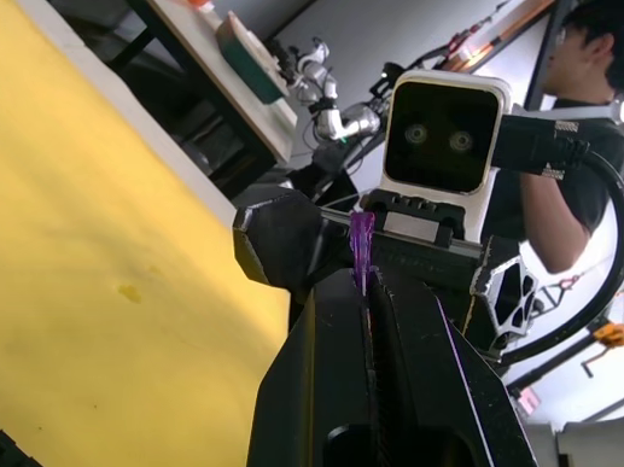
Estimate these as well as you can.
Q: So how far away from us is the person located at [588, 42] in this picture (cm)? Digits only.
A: 92.9
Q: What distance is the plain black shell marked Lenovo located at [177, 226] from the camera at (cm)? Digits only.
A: No plain black shell marked Lenovo in this image.
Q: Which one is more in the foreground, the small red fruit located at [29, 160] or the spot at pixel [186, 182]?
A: Small red fruit not visible.
